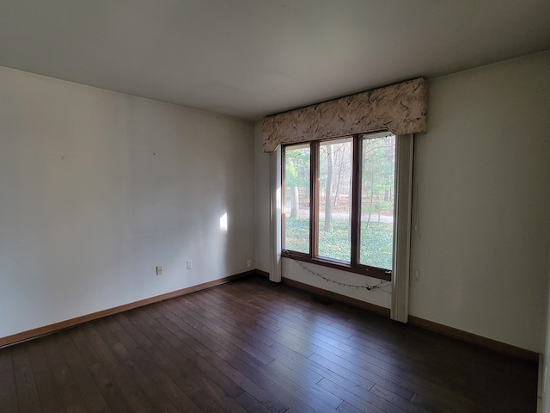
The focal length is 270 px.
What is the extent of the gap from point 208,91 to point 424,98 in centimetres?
232

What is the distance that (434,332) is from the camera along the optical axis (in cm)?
277

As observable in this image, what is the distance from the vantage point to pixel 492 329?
2475mm

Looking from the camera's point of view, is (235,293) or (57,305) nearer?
(57,305)

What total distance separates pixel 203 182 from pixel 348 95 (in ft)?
7.54

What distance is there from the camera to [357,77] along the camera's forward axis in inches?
106

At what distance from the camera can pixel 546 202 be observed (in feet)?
7.32

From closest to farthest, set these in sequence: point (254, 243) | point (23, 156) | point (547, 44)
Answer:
point (547, 44)
point (23, 156)
point (254, 243)

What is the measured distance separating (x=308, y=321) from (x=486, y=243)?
6.32ft

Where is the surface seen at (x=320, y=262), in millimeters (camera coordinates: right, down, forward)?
(642, 786, 3740)

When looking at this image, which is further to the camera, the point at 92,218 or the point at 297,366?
the point at 92,218

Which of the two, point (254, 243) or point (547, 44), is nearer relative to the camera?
point (547, 44)

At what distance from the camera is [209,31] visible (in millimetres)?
1882

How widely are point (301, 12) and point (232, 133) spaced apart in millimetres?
2737

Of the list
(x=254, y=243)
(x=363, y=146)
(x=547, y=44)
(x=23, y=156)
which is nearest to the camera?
(x=547, y=44)

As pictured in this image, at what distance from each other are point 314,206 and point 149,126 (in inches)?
96.1

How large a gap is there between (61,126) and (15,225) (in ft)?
3.50

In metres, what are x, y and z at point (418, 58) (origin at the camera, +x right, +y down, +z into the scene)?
(1.22, -1.26, 2.29)

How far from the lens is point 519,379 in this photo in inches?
82.0

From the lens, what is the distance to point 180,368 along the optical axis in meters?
2.21

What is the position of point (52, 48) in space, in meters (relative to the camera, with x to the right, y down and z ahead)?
(-1.75, -1.24, 2.11)

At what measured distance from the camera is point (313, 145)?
3818 millimetres

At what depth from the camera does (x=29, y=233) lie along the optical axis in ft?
8.59
